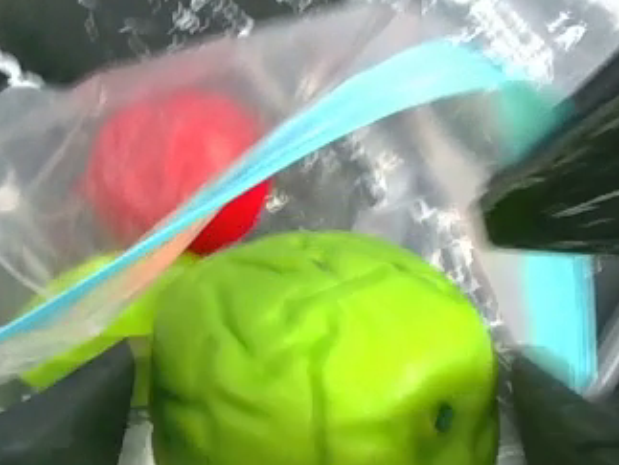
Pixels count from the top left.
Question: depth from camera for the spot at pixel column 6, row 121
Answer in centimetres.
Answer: Its depth is about 34.2cm.

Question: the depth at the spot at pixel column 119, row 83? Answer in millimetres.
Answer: Around 368mm.

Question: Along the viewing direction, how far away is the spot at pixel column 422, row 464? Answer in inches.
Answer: Roughly 5.1in.

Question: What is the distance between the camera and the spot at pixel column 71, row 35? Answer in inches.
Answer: Around 14.4in.

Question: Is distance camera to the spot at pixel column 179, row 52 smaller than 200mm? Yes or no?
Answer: No

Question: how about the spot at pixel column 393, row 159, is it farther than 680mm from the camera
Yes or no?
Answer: No

